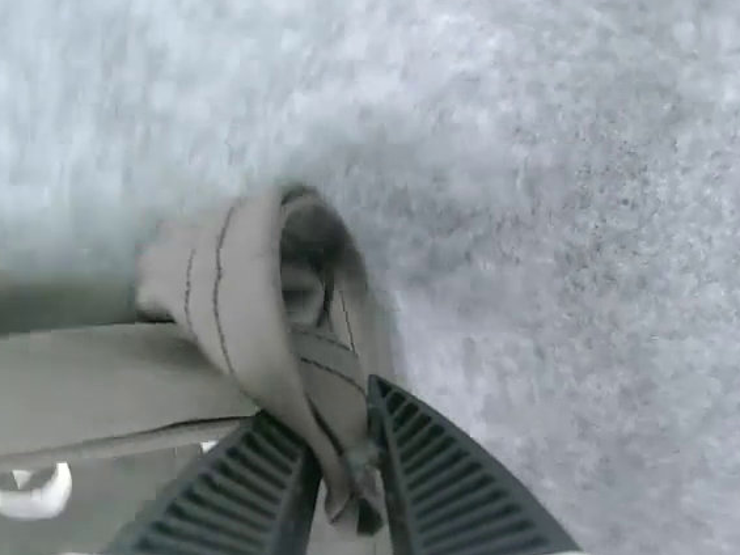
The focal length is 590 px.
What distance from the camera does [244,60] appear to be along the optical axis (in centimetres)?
20.8

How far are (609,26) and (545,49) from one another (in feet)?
0.080

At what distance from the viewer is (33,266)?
20.5 cm

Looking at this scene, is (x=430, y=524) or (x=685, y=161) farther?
(x=685, y=161)

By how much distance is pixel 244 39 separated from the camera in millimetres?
208

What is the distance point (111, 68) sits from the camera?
0.208 m

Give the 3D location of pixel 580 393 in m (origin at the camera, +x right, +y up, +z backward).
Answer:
(0.073, -0.040, -0.201)

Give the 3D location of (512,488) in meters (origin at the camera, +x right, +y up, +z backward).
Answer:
(0.023, -0.034, -0.093)

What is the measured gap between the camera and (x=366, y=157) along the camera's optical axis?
0.676 feet

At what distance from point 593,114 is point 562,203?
1.32 inches

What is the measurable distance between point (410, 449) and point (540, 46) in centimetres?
16.0

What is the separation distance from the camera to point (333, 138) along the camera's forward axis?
0.677 feet

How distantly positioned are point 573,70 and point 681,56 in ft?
0.130

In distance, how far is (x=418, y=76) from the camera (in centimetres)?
20.7

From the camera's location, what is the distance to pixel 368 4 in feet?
0.685

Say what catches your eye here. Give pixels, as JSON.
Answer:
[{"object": "olive shirt", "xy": [249, 322]}]

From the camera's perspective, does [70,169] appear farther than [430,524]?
Yes

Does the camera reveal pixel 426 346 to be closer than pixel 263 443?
No
